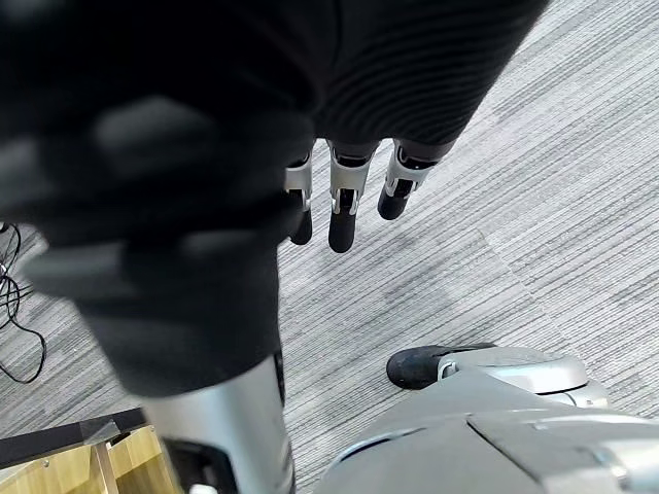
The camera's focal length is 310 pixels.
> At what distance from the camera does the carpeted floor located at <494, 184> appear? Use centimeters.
around 51.0 centimeters
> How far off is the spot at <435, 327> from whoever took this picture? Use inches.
around 19.8 inches
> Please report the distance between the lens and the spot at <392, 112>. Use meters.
around 0.073 meters
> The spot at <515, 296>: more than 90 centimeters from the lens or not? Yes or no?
no
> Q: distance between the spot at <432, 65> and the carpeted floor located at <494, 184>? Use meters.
around 0.531 meters
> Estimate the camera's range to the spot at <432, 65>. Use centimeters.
around 5.9 centimeters
